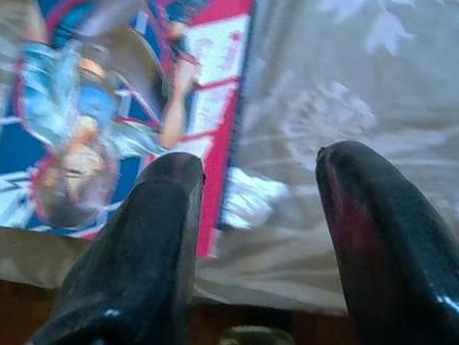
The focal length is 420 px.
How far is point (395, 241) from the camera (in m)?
0.062
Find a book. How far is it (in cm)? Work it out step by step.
Location: (132, 57)
Edges: (17, 71), (237, 103)
Size in pixels = √((237 − 17)² + (103 − 71)²) = 222 px
Real size ≈ 14.7 cm
Distance = focal length × real size ÷ size in pixels = 420 × 14.7 ÷ 222 = 27.8 cm
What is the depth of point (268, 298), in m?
0.283
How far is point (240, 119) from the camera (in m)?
0.269
